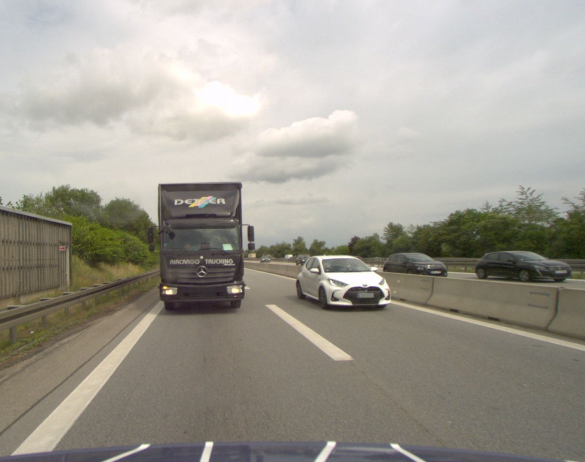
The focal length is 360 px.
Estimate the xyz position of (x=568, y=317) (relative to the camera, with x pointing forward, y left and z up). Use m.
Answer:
(7.46, -4.58, -1.55)

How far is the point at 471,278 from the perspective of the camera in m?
22.7

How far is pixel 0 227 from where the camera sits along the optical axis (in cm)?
832

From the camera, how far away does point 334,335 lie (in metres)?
7.44

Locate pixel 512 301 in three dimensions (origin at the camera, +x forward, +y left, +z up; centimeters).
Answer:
(862, -431, -150)

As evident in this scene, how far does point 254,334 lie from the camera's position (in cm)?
741

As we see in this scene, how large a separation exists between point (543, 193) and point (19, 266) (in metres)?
73.5

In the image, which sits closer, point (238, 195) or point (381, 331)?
point (381, 331)

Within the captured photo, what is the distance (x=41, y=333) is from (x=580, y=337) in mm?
9970

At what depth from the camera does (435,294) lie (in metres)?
11.0

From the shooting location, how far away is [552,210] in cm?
6561

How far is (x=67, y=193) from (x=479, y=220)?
70343 mm

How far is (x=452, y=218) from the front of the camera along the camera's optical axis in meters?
79.0

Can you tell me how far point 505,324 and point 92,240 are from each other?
21.3 m

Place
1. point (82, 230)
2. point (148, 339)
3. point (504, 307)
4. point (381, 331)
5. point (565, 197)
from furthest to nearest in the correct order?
point (565, 197), point (82, 230), point (504, 307), point (381, 331), point (148, 339)

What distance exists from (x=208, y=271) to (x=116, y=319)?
119 inches

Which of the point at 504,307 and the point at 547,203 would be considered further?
the point at 547,203

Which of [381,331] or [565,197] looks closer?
[381,331]

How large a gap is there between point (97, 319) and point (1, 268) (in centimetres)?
297

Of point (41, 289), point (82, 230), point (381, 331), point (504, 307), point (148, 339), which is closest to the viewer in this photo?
point (148, 339)

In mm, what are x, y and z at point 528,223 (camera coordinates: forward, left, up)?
(65630, -34206, 740)

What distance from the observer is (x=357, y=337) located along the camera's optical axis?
737 centimetres

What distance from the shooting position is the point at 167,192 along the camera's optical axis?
10.7 m
